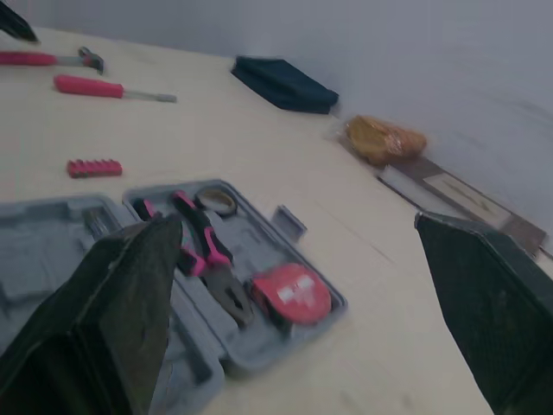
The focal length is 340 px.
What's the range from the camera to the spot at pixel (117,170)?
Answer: approximately 35.0cm
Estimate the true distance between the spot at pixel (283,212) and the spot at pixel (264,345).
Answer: approximately 13.4cm
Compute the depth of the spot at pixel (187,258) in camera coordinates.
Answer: approximately 26.8cm
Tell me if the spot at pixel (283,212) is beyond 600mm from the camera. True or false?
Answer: false
